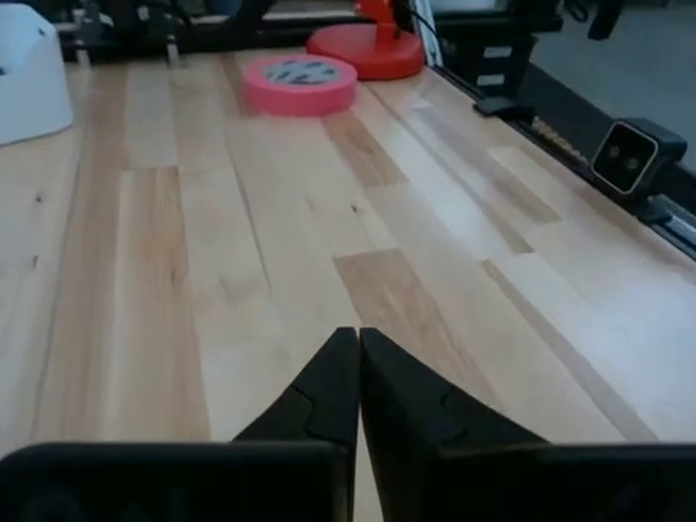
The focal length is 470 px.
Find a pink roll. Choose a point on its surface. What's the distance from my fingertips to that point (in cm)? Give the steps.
Where the fingertips would meet: pixel (359, 348), depth: about 11.0 cm
Pink roll: pixel (302, 84), depth: about 46.6 cm
Ahead = object depth - fingertip depth = 46.6 - 11.0 = 35.6 cm
Right of the fingertips: about -2.4 cm
Down from the fingertips: about -19.9 cm
Total distance = sqrt(ahead^2 + right^2 + down^2) = sqrt(35.6^2 + (-2.4)^2 + (-19.9)^2) = 40.9 cm
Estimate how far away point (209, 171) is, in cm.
38.0
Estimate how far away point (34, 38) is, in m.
0.455
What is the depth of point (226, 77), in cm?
54.5
